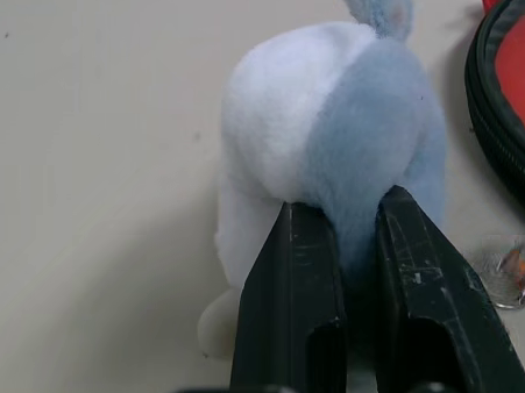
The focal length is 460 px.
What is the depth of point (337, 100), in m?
0.081
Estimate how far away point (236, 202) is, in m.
0.103
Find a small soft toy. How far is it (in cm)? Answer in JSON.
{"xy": [333, 118], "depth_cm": 7.8}
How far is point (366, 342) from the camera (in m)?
0.077
